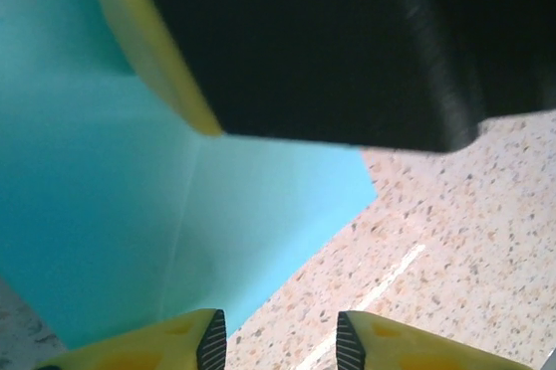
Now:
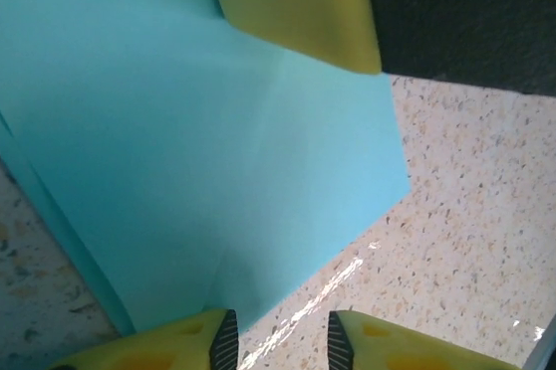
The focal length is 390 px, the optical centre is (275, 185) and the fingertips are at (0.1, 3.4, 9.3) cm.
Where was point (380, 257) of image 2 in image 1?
[350, 262]
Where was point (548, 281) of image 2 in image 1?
out of view
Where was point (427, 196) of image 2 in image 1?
[401, 197]
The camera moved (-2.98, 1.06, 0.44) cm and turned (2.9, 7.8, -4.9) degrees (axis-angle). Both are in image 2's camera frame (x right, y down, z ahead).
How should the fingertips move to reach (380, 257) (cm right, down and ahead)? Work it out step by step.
Same point in image 1: (350, 262)
Lens distortion: small
Corrected for the turn = (350, 262) rotated by (-2.9, -7.8, 4.9) degrees = (289, 285)
Parallax in x = 289 - 380 = -91 px
Pixels from centre = 289 - 275 = 14 px
Depth = (focal length * move right - pixels from centre * move ahead) / parallax = (390 * (-2.98) - 14 * 0.44) / (-91) = (-1162.2 - 6.16) / (-91) = -1168.36 / (-91) = 12.8 cm
Right of the camera = (x - centre x) * depth / focal length = (380 - 275) * 12.8 / 390 = 3.4 cm
Down from the camera = (y - centre y) * depth / focal length = (257 - 185) * 12.8 / 390 = 2.4 cm
From the fingertips = (right, down, depth) - fingertips = (3.4, 2.4, 12.8) - (0.1, 3.4, 9.3) = (3.3, -1.0, 3.5) cm
Is that point where the fingertips would close? no
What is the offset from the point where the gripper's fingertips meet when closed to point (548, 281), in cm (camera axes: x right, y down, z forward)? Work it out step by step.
Same point in image 1: out of view, so can't triangulate
Estimated depth ≈ 23.8 cm
Right of the camera ≈ 16.9 cm
Down from the camera ≈ 6.0 cm
From the fingertips = (right, down, depth) - fingertips = (16.9, 6.0, 23.8) - (0.1, 3.4, 9.3) = (16.8, 2.6, 14.5) cm
Is that point where the fingertips would close? no
